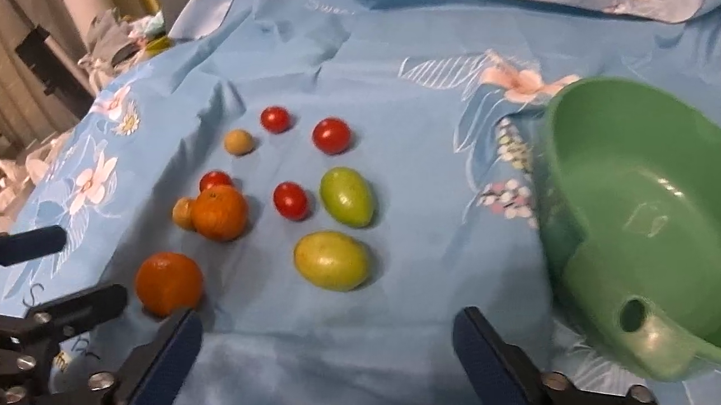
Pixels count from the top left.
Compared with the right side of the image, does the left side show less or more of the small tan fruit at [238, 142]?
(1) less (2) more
(2)
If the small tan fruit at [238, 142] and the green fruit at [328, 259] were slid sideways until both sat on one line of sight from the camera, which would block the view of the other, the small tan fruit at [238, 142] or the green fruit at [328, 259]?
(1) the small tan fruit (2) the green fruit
(2)
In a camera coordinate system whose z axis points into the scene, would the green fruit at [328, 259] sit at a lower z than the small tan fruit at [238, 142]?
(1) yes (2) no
(1)
